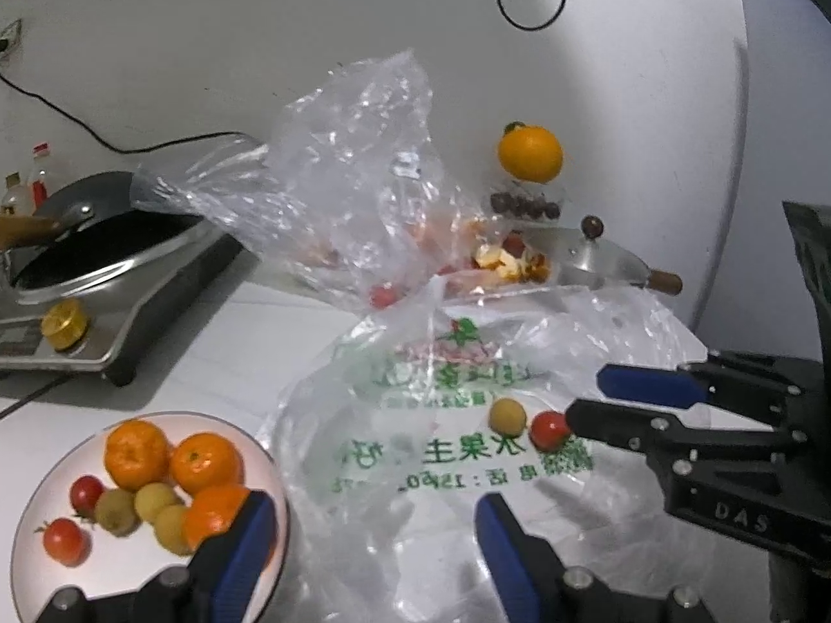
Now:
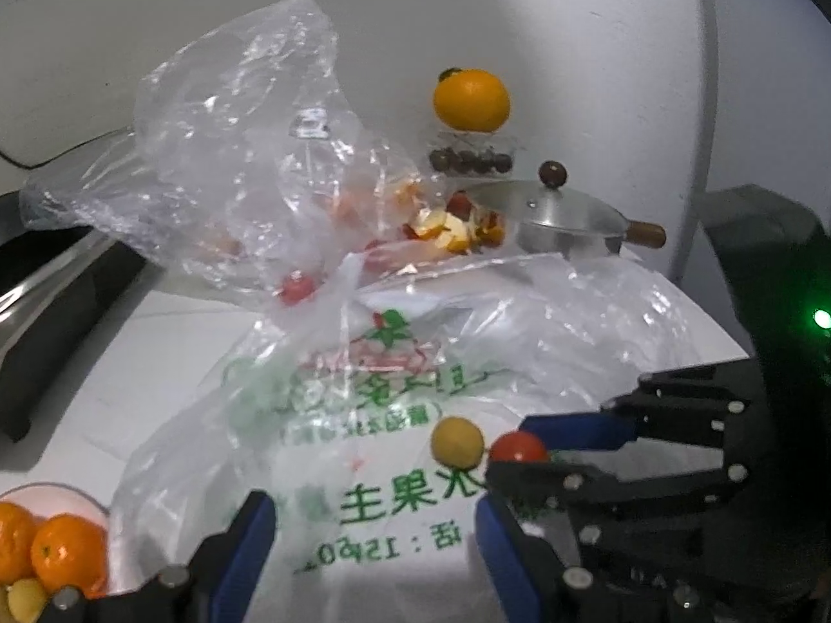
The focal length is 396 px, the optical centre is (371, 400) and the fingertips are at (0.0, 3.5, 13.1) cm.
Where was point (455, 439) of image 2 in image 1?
[508, 411]
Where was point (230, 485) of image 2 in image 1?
[342, 429]
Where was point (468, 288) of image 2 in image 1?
[517, 308]
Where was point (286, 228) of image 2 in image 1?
[381, 247]
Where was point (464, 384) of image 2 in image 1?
[512, 380]
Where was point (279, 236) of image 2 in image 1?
[375, 253]
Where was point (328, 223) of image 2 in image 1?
[416, 248]
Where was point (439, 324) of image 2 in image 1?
[498, 331]
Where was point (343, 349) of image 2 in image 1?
[429, 343]
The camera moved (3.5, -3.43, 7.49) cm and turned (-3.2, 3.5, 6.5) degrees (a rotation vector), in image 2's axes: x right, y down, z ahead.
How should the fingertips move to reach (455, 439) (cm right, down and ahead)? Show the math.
Same point in image 1: (508, 411)
Lens distortion: small
Corrected for the turn = (508, 411) rotated by (3.2, -3.5, -6.5) degrees = (481, 375)
Parallax in y = 375 - 439 = -64 px
Pixels from centre = 375 - 400 = -25 px
Depth = (focal length × move down - pixels from centre × move ahead) / parallax = (396 × (-3.43) - (-25) × 7.49) / (-64) = (-1358.28 - (-187.25)) / (-64) = -1171.03 / (-64) = 18.3 cm
Right of the camera = (x - centre x) × depth / focal length = (455 - 371) × 18.3 / 396 = 3.9 cm
Down from the camera = (y - centre y) × depth / focal length = (439 - 400) × 18.3 / 396 = 1.8 cm
Offset = (right, down, depth) - fingertips = (3.9, 1.8, 18.3) - (0.0, 3.5, 13.1) = (3.9, -1.7, 5.2) cm
Is that point where the fingertips would close? no
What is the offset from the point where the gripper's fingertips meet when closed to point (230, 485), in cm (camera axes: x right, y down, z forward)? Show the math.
Same point in image 1: (342, 429)
Lens distortion: too large to triangulate
Estimated depth ≈ 17.3 cm
Right of the camera ≈ -6.6 cm
Down from the camera ≈ 4.0 cm
Offset = (right, down, depth) - fingertips = (-6.6, 4.0, 17.3) - (0.0, 3.5, 13.1) = (-6.6, 0.5, 4.2) cm
Is that point where the fingertips would close? no
